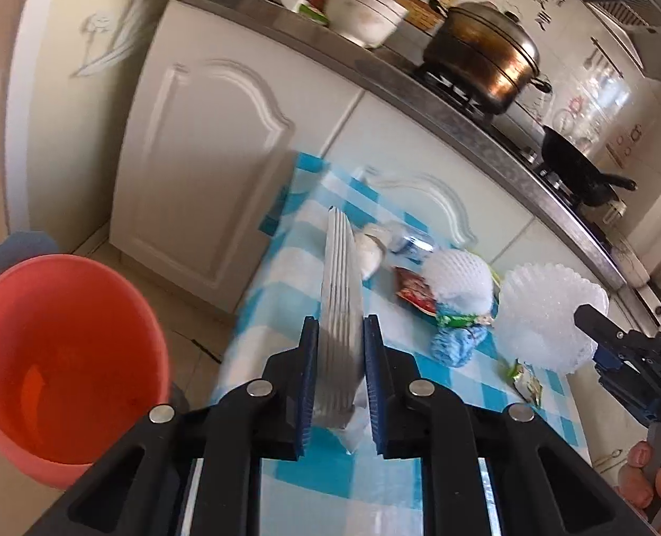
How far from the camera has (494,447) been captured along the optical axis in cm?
6.3

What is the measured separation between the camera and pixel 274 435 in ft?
0.22

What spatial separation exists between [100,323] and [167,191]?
1.260ft

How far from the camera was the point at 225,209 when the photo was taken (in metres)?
0.63

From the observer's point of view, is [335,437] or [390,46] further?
[390,46]

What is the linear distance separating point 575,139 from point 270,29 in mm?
1110

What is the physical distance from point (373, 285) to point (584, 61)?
3.777ft

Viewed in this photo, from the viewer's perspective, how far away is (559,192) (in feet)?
2.45

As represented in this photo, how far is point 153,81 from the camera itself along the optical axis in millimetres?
473

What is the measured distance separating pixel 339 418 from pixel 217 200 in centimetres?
59.0

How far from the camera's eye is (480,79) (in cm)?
54.4

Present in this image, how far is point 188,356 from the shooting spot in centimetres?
77.0

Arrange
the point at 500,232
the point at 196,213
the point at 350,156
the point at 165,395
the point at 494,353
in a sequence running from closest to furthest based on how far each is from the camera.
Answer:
the point at 165,395
the point at 494,353
the point at 350,156
the point at 500,232
the point at 196,213

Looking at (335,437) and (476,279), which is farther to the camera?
(476,279)

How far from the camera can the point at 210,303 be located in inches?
31.85

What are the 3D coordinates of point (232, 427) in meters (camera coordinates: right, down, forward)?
(-0.022, 0.036, 0.064)

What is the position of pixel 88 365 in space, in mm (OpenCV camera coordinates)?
(-353, 150, 362)

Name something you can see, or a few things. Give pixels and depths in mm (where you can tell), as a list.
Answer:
- orange bin (66, 364)
- white pouch (342, 290): 137 mm
